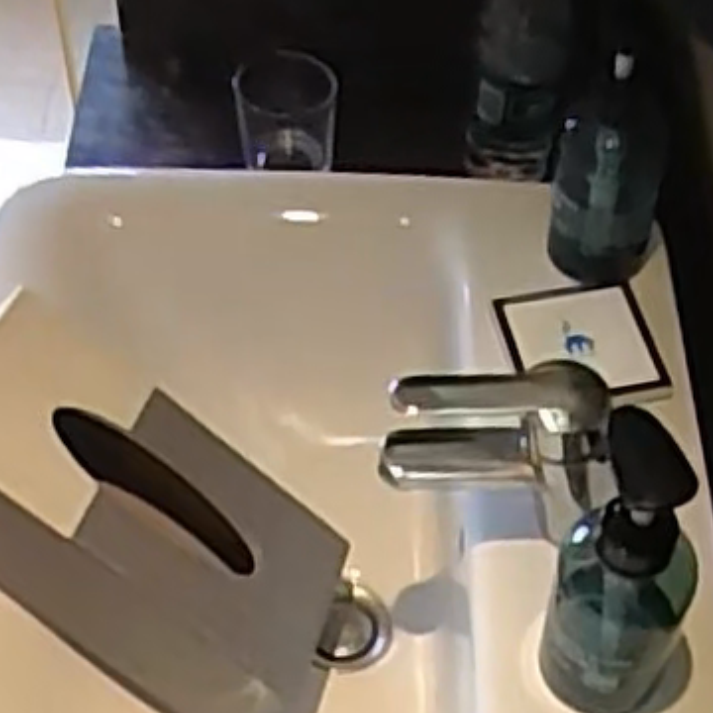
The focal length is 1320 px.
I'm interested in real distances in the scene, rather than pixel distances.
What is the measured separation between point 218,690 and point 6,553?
0.432ft

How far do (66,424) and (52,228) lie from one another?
0.24 meters

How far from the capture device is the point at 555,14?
0.96 metres

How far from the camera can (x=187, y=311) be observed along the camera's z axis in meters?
0.89

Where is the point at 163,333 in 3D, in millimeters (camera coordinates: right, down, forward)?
(-125, -14, 878)

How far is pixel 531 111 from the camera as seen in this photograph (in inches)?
37.84

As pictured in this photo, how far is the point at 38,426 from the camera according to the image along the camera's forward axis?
0.69 metres

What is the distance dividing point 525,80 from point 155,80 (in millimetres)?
322

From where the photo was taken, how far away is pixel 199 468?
75.3 centimetres

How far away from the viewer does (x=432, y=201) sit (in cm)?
89.0

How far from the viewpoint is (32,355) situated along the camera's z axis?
0.70 m

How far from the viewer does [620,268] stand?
2.683 feet

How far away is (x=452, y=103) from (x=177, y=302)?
470mm

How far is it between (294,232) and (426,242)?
0.293 ft

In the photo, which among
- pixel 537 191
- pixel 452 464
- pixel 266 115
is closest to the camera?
pixel 452 464

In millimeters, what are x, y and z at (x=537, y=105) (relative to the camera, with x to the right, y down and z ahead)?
(130, -178, 952)

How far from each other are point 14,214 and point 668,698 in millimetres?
539

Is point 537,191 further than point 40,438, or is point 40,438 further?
point 537,191

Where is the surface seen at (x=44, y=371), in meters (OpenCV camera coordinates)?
(-0.161, 0.008, 0.700)

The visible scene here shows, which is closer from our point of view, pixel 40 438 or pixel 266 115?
pixel 40 438

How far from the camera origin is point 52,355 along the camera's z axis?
0.70m

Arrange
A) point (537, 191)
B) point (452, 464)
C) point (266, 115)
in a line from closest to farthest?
point (452, 464) → point (537, 191) → point (266, 115)
